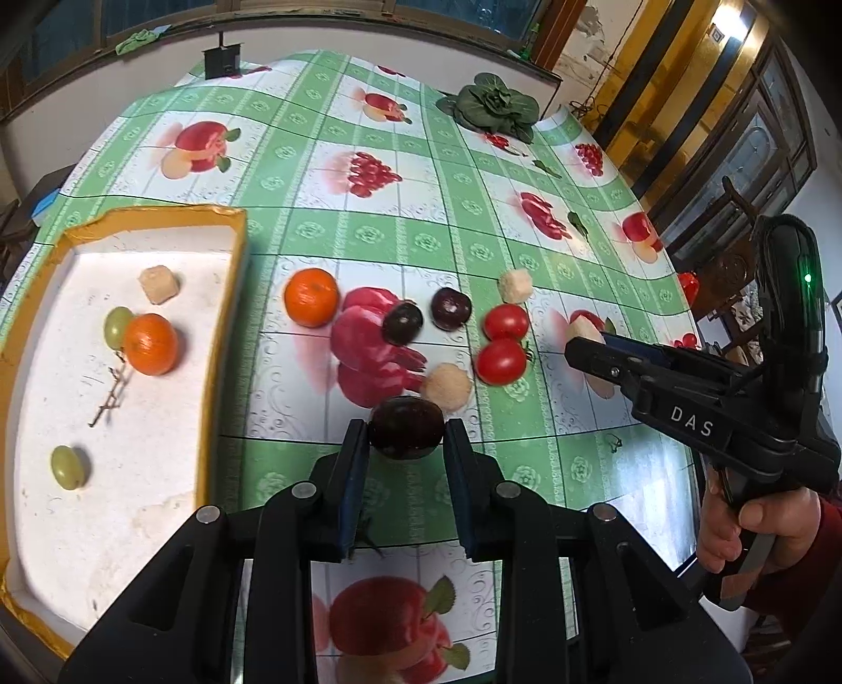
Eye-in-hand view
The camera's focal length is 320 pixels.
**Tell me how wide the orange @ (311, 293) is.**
3.3 cm.

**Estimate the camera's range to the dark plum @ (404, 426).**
11.3 cm.

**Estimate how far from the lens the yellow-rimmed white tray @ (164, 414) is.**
14.8 cm.

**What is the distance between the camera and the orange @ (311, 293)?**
18.2 cm.

